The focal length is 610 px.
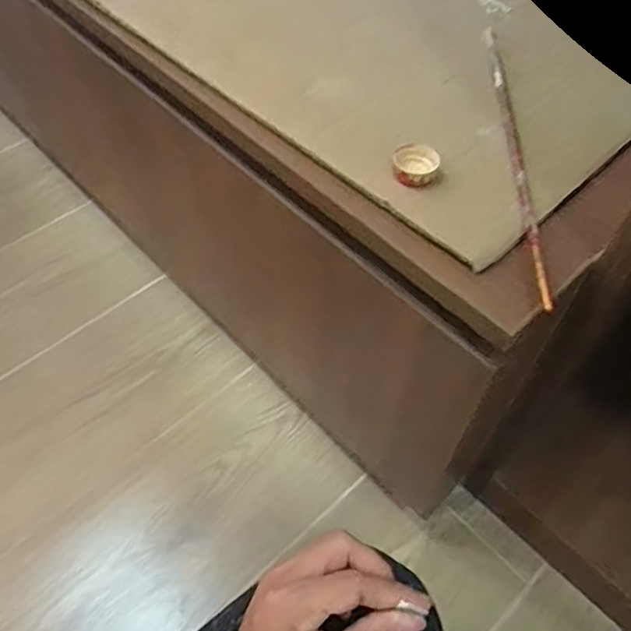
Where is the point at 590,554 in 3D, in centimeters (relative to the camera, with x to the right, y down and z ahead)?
(28.3, 24.6, 62.6)

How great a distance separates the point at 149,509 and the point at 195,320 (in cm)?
25.7

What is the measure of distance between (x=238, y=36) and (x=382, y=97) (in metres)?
0.14

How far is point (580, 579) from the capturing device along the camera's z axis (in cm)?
62.9

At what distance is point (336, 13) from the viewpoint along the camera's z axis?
1.733 feet

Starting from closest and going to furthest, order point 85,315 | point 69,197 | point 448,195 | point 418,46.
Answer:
point 448,195 → point 418,46 → point 85,315 → point 69,197

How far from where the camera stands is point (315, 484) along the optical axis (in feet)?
2.28

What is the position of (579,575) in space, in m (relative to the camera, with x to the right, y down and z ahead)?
(0.273, 0.269, 0.628)

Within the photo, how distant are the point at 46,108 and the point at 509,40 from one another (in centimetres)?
80.7

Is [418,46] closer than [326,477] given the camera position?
Yes

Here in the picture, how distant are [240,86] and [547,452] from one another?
49.0cm

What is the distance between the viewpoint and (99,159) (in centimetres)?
90.5

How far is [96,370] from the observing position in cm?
77.7

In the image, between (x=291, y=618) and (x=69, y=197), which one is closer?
(x=291, y=618)

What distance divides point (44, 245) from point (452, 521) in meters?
0.68

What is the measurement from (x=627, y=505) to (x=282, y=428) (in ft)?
1.25

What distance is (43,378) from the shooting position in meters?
0.77

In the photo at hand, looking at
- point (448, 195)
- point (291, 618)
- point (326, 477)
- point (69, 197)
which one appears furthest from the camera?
point (69, 197)

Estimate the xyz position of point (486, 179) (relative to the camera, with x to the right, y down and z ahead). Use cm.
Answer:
(11.6, -9.2, 41.2)

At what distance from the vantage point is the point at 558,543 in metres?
0.64

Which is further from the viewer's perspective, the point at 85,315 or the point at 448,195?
the point at 85,315

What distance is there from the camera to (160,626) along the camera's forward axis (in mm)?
607

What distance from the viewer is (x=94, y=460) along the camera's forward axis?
709 millimetres
